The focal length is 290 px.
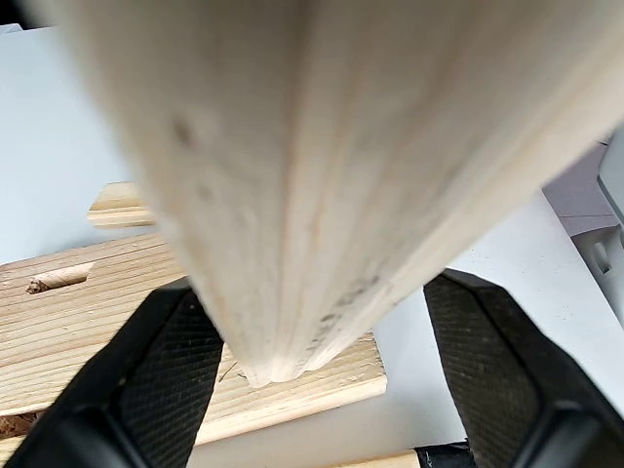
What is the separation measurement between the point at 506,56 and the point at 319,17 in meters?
0.026

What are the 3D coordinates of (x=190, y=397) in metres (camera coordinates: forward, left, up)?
(0.068, 0.030, -0.033)

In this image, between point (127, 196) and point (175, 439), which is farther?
point (127, 196)

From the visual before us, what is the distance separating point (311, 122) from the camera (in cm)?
4.2

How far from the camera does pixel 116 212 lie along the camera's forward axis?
209mm

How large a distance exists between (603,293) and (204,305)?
0.864 ft

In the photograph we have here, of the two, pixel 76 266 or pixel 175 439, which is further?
pixel 76 266

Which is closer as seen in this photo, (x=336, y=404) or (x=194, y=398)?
(x=194, y=398)

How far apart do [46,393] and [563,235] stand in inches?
13.61

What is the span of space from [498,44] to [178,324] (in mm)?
74

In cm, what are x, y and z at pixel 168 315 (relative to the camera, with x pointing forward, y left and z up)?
(6.3, 3.2, -1.3)

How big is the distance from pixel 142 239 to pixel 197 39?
0.189 meters

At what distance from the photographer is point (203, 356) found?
73 millimetres

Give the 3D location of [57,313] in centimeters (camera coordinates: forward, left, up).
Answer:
(16.4, 14.7, -3.4)

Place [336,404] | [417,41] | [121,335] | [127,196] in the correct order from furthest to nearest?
[127,196]
[336,404]
[121,335]
[417,41]

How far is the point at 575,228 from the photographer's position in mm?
238

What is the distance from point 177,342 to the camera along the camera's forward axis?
0.064 metres

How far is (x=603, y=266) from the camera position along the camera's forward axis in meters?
0.214

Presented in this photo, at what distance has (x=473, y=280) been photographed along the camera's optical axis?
7.6 centimetres

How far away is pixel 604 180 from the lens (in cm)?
18.3

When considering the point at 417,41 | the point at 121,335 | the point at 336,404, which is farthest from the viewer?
the point at 336,404

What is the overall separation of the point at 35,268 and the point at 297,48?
0.751 feet

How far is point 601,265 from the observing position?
215 millimetres
